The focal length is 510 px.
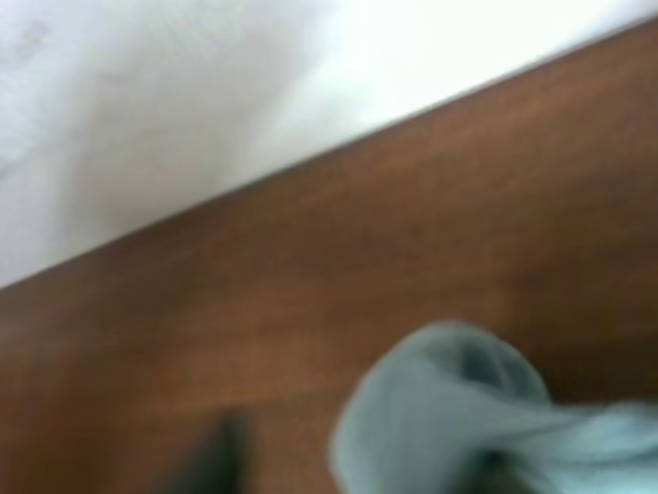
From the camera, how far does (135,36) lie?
0.725 ft

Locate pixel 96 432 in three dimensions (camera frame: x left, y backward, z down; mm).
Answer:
(186, -409, 148)

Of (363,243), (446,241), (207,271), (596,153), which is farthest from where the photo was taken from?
(207,271)

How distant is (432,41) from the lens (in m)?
0.247

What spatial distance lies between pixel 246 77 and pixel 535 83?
0.505 feet

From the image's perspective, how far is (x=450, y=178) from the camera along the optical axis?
286 millimetres

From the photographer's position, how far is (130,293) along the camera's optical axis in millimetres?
419

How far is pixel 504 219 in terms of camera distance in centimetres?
26.6

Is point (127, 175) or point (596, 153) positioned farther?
point (127, 175)

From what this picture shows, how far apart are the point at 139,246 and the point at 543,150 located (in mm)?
316

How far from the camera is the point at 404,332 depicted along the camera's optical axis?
0.931 ft

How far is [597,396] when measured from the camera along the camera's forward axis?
0.743 ft

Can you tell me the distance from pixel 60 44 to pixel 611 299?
271mm

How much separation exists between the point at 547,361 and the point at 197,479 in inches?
8.48

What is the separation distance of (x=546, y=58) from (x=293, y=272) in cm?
19.5

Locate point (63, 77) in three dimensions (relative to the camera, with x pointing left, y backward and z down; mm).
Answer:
(124, -240, -79)

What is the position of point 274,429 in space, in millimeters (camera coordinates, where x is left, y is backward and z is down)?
(34, -319, 114)

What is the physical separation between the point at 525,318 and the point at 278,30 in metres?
0.181

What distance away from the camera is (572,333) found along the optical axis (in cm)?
23.7

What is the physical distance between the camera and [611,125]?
0.806ft

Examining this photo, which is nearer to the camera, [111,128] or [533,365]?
[533,365]

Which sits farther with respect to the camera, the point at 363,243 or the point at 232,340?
the point at 232,340

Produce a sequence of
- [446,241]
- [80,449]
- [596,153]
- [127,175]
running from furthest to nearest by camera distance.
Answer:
[80,449] → [127,175] → [446,241] → [596,153]
